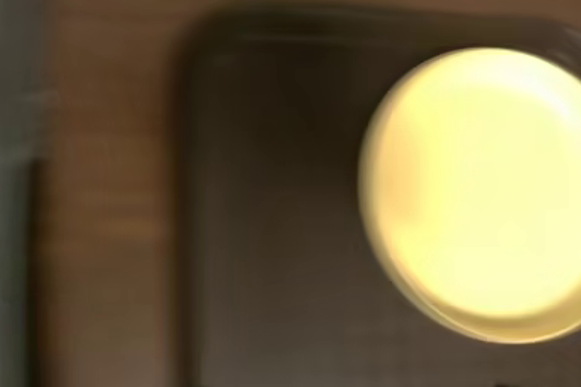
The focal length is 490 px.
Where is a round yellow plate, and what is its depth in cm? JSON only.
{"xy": [504, 204], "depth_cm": 31.2}
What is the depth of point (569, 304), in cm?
30.5
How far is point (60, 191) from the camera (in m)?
0.269
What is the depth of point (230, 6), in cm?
29.7
